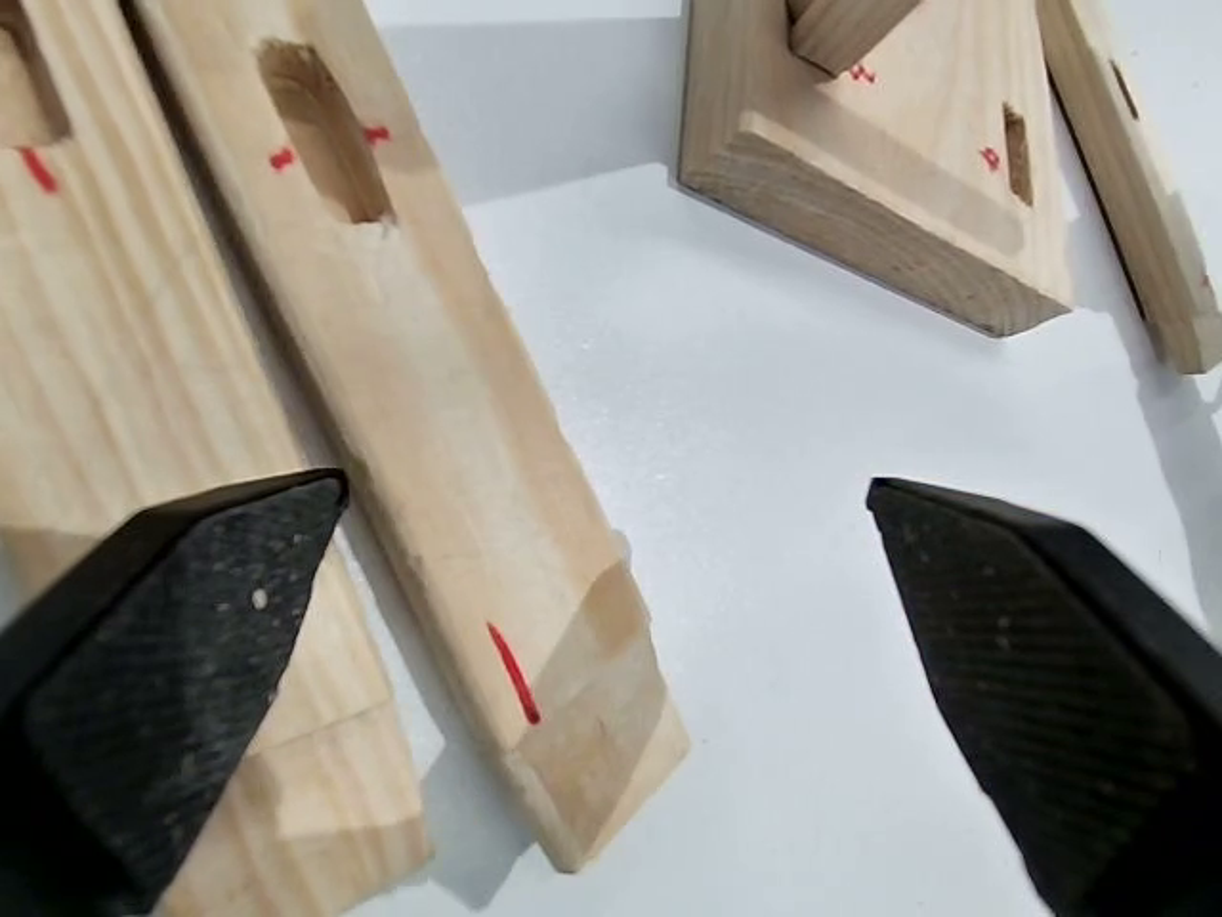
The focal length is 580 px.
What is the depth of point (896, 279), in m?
0.196
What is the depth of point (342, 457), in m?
0.105
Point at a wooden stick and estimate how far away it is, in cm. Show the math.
Pixel: (503, 549)
Opposite edges: (341, 443), (526, 356)
Apparent size = √((526 − 341)² + (443 − 356)²) = 204 px
Actual size ≈ 3.9 cm
Distance = focal length × actual size / apparent size = 580 × 3.9 / 204 = 11.1 cm
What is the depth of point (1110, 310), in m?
0.276
